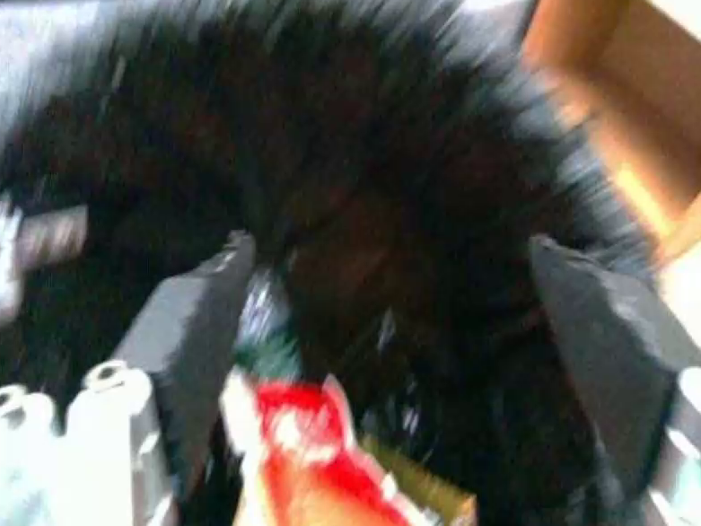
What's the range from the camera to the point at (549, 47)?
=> Maybe 89.3 centimeters.
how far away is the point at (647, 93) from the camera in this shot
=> Approximately 92.1 centimeters.
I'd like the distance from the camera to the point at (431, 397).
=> Close to 31.8 centimeters.
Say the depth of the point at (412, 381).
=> It's roughly 32.7 centimeters from the lens.
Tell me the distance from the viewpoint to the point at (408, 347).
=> I'd estimate 31.9 centimeters.
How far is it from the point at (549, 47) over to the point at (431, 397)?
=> Approximately 79.1 centimeters.
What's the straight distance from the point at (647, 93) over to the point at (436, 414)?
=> About 91.1 centimeters, straight-line.
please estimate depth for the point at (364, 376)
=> 33.2 centimeters, roughly.
